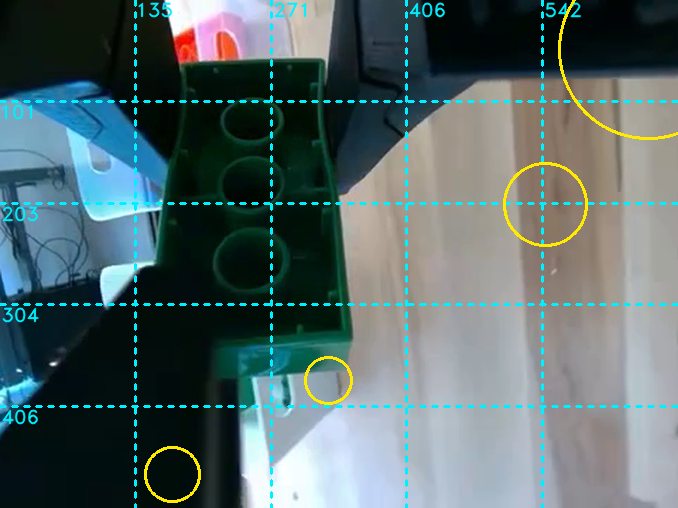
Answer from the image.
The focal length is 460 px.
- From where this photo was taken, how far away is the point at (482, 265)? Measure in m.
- Approximately 0.253m
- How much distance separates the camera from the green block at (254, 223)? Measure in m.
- Approximately 0.078m
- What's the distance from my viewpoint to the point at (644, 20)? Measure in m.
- Approximately 0.038m
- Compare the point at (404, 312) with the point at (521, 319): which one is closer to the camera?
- The point at (521, 319)
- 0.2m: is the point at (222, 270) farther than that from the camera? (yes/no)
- No
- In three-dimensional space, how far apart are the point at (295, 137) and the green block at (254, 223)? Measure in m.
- Approximately 0.021m
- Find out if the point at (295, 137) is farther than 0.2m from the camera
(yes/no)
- No
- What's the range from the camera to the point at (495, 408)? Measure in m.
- Approximately 0.267m
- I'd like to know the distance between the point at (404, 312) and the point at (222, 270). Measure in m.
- Approximately 0.232m
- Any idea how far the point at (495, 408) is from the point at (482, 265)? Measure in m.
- Approximately 0.084m
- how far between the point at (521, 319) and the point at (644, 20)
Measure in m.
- Approximately 0.227m
